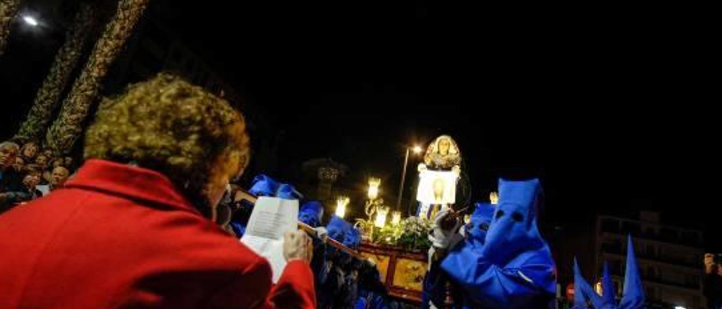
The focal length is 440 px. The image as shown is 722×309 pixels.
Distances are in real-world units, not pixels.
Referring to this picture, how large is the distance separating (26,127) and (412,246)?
9769 mm

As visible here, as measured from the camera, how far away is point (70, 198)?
149cm

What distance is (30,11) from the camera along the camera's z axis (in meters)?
13.1

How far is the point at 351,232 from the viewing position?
19.5 ft

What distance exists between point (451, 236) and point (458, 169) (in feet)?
17.6

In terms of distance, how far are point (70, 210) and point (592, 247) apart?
65853 mm

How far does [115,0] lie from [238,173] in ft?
39.5

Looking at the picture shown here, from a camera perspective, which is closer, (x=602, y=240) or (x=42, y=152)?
(x=42, y=152)

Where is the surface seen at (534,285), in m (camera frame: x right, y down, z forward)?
(1.11, 0.84, 2.82)

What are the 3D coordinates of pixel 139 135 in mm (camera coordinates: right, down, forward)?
(-829, -71, 1658)

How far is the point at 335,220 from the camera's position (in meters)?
5.82

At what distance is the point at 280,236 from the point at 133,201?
3.73 ft

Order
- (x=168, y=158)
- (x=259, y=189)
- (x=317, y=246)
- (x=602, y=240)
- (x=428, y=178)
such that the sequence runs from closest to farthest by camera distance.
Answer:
(x=168, y=158) < (x=317, y=246) < (x=259, y=189) < (x=428, y=178) < (x=602, y=240)

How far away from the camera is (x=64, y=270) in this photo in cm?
134

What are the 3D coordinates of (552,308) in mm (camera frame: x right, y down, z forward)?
(1301, 1047, 2996)

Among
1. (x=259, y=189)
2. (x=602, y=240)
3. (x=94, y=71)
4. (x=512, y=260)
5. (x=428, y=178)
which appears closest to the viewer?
(x=512, y=260)

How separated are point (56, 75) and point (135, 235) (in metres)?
11.9

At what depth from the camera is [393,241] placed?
5944 millimetres

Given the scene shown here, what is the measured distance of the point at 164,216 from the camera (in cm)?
144

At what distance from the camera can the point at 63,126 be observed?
31.4 ft

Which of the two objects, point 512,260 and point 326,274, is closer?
point 512,260

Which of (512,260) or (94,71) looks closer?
(512,260)

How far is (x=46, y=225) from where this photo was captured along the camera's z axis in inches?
55.5
